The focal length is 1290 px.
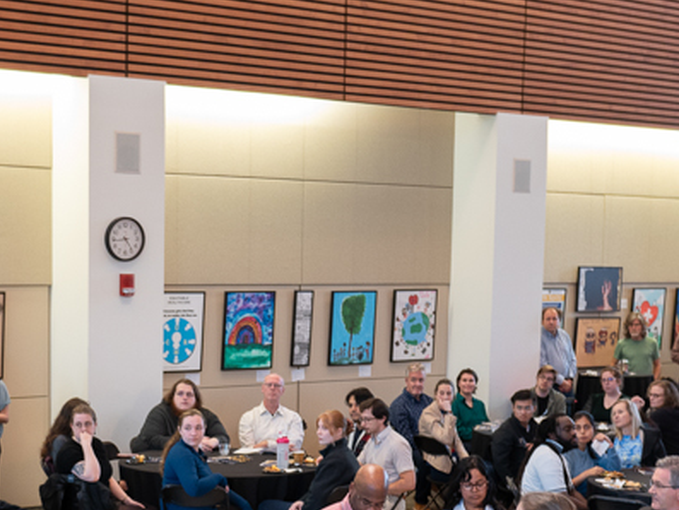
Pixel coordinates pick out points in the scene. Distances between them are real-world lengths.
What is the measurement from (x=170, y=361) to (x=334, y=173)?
103 inches

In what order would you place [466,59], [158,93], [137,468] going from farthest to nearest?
[466,59], [158,93], [137,468]

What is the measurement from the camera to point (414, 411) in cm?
1130

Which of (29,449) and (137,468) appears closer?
(137,468)

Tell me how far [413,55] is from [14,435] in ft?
16.7

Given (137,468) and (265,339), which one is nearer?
(137,468)

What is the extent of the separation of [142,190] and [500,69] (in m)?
4.18

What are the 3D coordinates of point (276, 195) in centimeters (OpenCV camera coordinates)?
(-61, -56, 1257)

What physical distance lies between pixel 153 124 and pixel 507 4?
4202 mm

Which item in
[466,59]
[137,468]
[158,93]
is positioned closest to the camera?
[137,468]

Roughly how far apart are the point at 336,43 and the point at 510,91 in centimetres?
212

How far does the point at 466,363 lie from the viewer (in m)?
13.2

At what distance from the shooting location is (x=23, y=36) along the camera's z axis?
10.2 metres

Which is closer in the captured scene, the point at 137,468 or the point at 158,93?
the point at 137,468

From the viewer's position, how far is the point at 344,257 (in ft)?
42.9

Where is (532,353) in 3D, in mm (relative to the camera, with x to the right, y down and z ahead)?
(1997, 1021, 13296)

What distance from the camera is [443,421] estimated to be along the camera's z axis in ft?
35.8

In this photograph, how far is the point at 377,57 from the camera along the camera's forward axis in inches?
480

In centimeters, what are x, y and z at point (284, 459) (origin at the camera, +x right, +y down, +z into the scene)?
(-40, 148, 925)

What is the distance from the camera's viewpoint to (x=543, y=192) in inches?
525

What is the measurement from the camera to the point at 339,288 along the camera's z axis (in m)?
13.0

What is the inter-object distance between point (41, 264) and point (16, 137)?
109 cm

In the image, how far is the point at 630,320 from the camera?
1457cm
